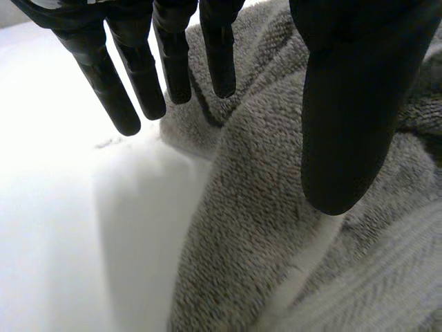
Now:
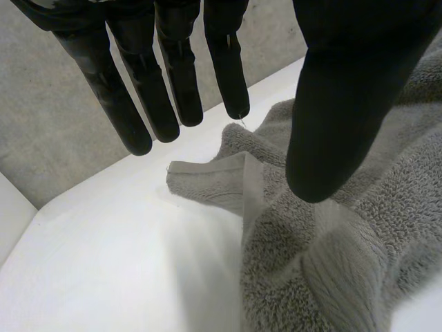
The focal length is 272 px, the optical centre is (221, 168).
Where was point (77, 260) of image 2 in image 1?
[29, 83]
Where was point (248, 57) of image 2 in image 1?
out of view
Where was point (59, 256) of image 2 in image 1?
[6, 80]
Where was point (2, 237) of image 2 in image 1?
out of view
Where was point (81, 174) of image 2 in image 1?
[12, 16]
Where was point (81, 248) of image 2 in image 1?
[31, 76]
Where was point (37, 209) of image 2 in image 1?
out of view
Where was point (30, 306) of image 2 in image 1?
out of view
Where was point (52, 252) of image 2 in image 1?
out of view
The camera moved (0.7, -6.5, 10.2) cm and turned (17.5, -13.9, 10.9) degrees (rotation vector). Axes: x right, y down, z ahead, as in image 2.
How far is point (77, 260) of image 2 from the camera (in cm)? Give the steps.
In image 1: (29, 83)
Lens distortion: small
Corrected for the turn = (29, 83) rotated by (-17.5, 13.9, -10.9) degrees = (115, 200)
Shift in y = 200 - 260 = -60 px
Pixels from centre = 200 - 168 = 32 px
Depth = (focal length * move down - pixels from centre * move ahead) / shift = (272 * (-6.5) - 32 * 10.2) / (-60) = (-1768 - 326.4) / (-60) = -2094.4 / (-60) = 34.9 cm
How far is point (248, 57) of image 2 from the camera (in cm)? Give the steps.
In image 1: out of view, so can't triangulate
Depth by eye ~ 69.9 cm
